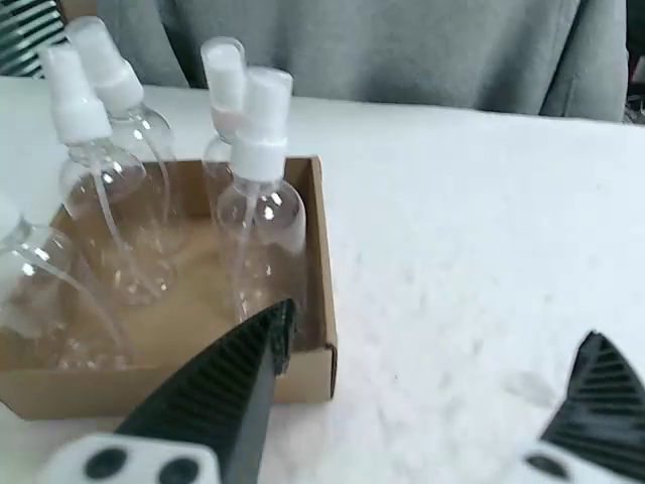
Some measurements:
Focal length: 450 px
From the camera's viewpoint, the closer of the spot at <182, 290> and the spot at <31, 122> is the spot at <182, 290>.
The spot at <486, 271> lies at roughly 291 mm from the camera.
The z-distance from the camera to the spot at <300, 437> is 215 mm.
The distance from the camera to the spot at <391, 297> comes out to 278 mm.
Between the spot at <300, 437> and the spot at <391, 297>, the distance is 100 mm.
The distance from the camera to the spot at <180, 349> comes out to 250 mm.
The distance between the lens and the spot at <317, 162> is 276 mm.
